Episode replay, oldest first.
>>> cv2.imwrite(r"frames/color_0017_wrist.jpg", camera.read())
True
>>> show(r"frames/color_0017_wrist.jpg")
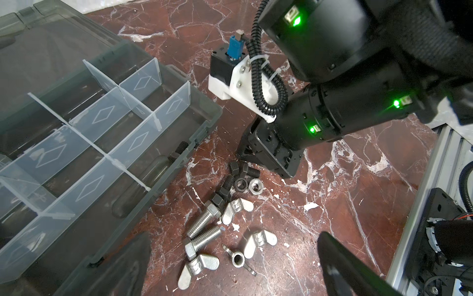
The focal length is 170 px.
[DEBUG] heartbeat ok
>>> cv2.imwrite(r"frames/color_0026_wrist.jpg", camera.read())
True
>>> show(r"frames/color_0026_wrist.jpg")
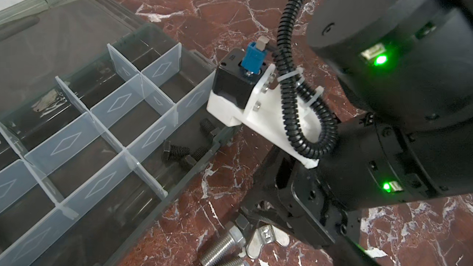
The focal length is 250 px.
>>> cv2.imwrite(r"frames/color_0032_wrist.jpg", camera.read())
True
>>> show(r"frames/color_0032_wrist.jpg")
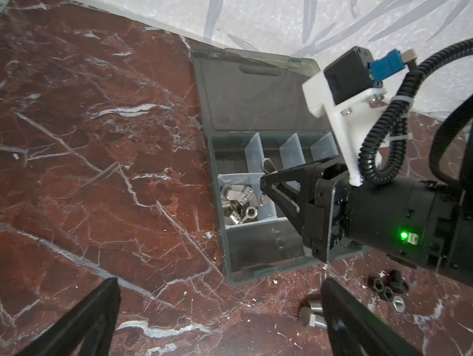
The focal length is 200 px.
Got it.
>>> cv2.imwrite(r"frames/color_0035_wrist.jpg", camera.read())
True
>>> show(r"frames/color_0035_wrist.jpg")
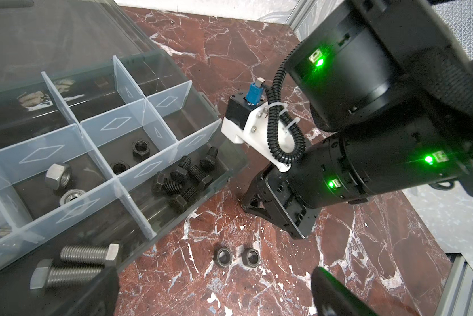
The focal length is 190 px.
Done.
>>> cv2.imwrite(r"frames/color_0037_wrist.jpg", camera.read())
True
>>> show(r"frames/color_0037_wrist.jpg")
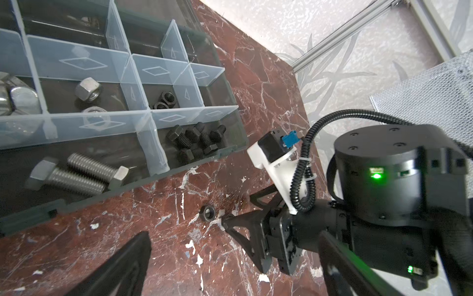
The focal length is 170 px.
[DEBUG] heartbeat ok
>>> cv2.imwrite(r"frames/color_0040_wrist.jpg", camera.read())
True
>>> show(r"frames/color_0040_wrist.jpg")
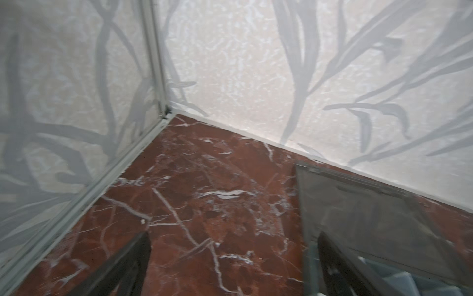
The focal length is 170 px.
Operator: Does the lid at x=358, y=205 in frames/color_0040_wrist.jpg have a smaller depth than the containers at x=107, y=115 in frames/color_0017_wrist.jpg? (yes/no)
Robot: No.
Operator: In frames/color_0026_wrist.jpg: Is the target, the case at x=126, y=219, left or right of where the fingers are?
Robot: Left.
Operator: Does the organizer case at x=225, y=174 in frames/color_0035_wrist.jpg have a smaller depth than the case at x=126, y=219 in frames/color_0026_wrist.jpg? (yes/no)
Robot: Yes.
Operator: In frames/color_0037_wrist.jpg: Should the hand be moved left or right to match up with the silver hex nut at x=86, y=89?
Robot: Left.
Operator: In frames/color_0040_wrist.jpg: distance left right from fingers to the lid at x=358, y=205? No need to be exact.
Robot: 29 centimetres to the right.
